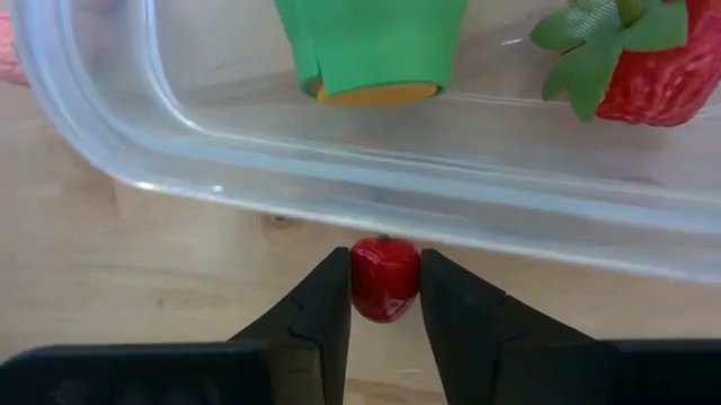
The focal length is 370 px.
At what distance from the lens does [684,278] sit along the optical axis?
107 mm

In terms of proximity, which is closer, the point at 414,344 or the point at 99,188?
the point at 414,344

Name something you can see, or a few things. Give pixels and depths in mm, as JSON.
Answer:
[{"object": "red cherry", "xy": [384, 279], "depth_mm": 99}, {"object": "strawberry", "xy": [660, 68], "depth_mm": 84}]

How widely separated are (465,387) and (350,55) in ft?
0.229

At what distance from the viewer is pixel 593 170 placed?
108 mm

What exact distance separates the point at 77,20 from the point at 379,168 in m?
0.122

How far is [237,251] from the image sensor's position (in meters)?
0.141

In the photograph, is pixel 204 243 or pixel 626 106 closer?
pixel 626 106

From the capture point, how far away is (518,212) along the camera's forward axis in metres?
0.113

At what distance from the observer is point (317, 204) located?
0.418 feet

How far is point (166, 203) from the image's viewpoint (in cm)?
14.4

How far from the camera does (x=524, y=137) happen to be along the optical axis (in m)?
0.111

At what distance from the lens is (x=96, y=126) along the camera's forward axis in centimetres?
14.0

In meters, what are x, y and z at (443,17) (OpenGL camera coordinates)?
(0.017, 0.037, -0.073)

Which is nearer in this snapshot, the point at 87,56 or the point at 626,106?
the point at 626,106

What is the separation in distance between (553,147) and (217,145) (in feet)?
0.369

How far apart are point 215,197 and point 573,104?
4.71 inches

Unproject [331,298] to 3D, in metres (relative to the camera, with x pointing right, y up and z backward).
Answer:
(-0.006, -0.019, -0.072)
